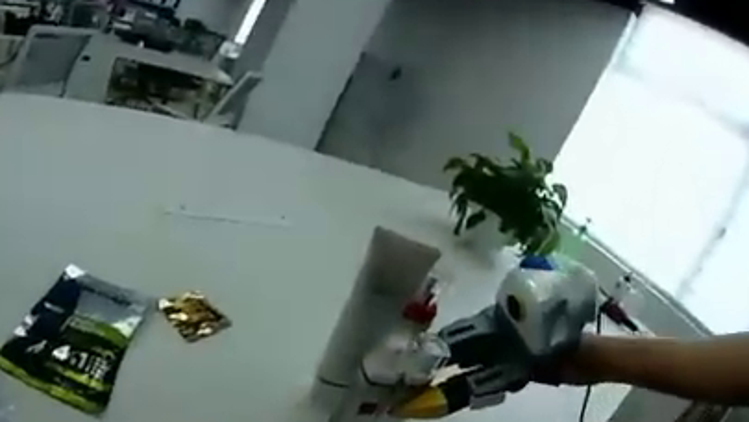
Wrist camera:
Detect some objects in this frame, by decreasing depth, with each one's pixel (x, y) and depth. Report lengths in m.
- white office chair: [228, 110]; 1.828 m
- green potted plant: [516, 195]; 1.019 m
- gold foil packet: [191, 313]; 0.380 m

